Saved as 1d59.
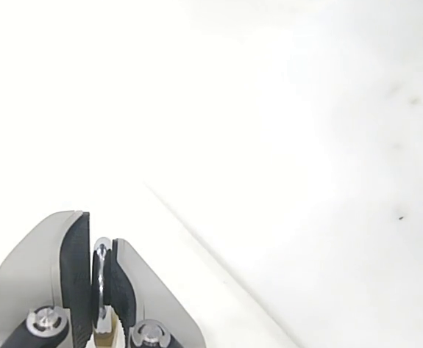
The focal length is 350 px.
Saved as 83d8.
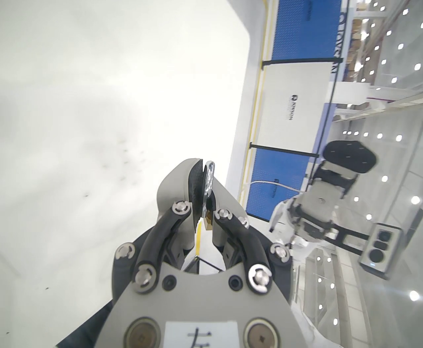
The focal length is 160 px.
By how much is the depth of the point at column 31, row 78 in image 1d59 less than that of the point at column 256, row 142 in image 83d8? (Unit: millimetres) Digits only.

2862

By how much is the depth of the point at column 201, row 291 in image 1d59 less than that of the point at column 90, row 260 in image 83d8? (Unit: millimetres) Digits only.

37

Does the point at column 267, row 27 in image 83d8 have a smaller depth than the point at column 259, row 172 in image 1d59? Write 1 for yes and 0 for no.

0

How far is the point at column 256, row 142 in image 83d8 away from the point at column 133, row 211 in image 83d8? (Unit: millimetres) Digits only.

3107

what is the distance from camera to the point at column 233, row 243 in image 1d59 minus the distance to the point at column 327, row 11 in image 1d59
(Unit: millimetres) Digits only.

-78

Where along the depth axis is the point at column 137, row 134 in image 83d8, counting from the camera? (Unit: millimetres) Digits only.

235

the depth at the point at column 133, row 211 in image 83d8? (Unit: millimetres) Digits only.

273

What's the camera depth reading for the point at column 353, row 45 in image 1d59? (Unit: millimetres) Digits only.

274

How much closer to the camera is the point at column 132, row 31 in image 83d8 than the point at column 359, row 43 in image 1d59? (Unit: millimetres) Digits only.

92

